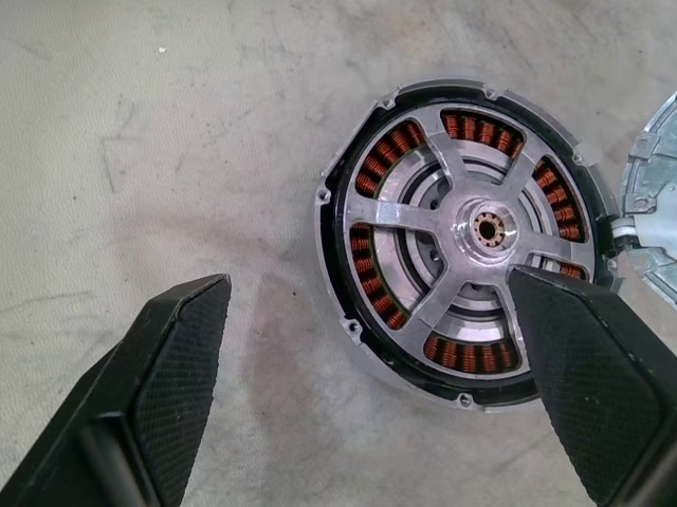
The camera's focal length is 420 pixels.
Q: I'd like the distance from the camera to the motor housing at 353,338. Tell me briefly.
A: Around 11.4 cm.
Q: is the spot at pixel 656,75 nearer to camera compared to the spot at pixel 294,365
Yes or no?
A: no
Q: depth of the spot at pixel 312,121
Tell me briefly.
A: 14.3 cm or so.
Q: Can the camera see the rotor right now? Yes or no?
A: yes
